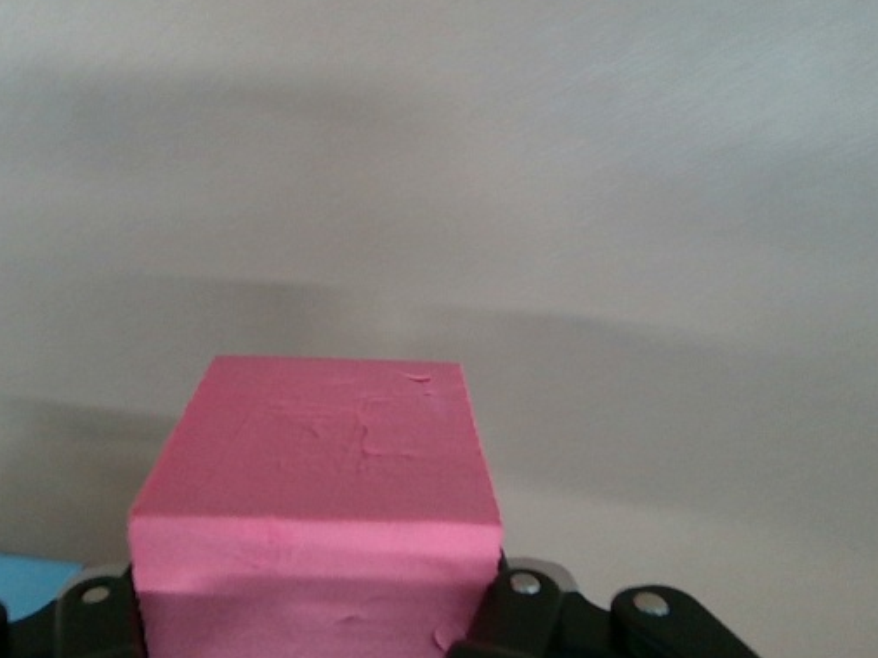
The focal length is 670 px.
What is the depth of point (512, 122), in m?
0.22
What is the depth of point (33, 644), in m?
0.11
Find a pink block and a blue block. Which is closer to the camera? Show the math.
Pink block: at (316, 532), depth ≈ 10.5 cm
Blue block: at (26, 584), depth ≈ 27.2 cm
Compare the depths: 10.5 < 27.2
Closer: pink block
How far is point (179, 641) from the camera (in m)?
0.11
